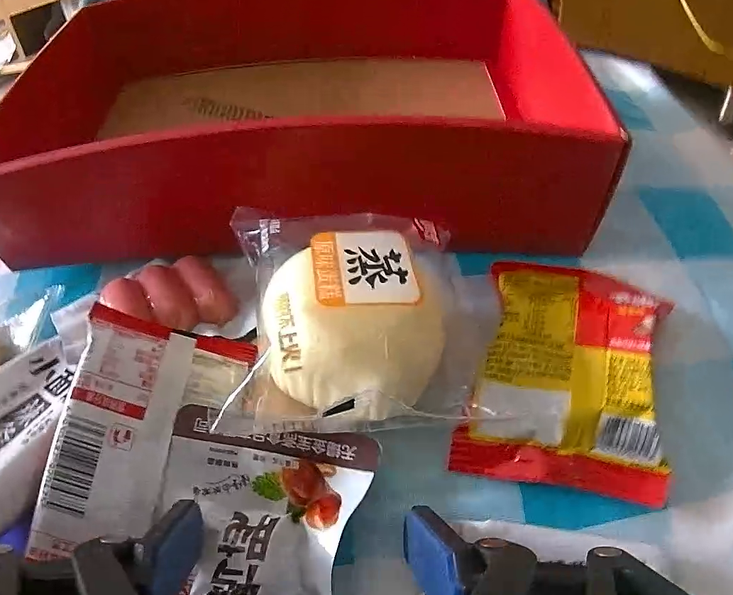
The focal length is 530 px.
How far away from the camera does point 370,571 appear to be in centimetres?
14.6

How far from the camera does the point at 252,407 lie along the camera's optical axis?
0.527 feet

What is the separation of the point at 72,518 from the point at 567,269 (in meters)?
0.200

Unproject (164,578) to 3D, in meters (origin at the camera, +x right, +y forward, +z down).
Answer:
(-0.039, 0.086, 0.053)

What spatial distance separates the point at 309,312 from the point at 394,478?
62mm

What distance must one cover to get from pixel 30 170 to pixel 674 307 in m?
0.273

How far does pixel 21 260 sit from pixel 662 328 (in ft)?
0.956

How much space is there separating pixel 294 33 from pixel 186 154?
177 mm

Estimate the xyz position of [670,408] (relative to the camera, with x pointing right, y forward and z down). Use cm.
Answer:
(11.8, 17.6, 3.7)

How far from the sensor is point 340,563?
0.148 meters

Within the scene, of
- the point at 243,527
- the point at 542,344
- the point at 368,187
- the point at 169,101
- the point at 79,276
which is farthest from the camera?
the point at 169,101

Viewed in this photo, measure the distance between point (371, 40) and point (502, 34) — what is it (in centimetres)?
8.4

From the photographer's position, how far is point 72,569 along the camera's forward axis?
0.239ft

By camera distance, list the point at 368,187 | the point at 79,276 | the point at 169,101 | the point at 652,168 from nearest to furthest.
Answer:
the point at 368,187
the point at 79,276
the point at 652,168
the point at 169,101

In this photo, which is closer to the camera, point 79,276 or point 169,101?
point 79,276

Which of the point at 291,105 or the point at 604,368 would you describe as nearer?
the point at 604,368

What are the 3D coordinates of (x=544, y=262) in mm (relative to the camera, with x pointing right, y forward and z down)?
(78, 223, -17)

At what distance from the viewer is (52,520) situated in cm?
12.5

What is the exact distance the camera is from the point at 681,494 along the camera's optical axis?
0.507 feet

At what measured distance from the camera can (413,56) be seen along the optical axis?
1.068 feet

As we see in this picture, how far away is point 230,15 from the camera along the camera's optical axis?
297 mm

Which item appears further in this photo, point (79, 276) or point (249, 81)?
point (249, 81)

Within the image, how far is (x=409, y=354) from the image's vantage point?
147mm
